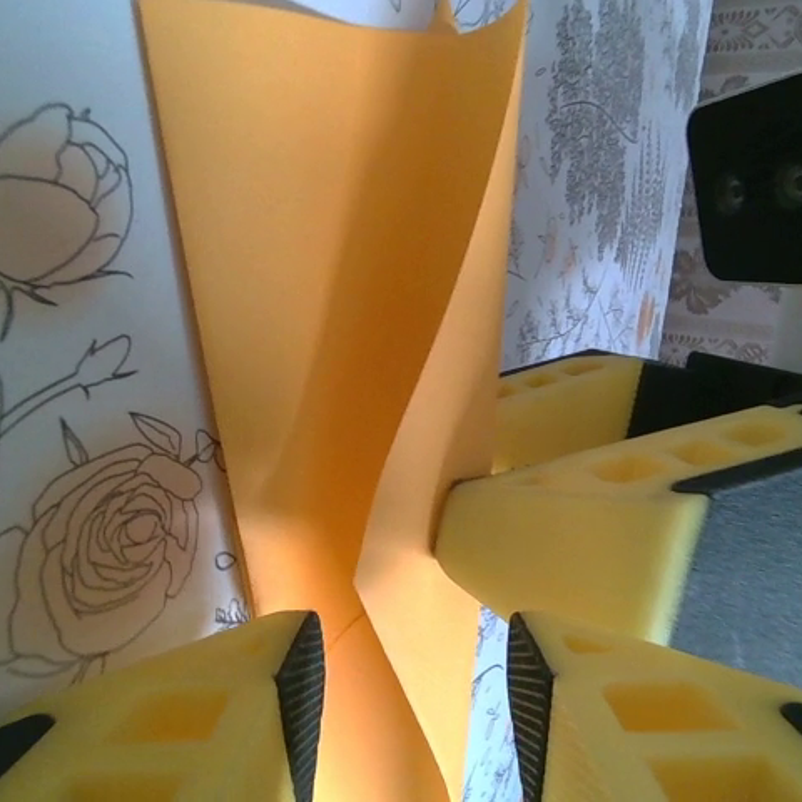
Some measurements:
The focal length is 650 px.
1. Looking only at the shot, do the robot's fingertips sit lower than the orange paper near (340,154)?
yes
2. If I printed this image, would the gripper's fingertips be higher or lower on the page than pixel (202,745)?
higher
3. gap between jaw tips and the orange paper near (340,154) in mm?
approx. 73 millimetres
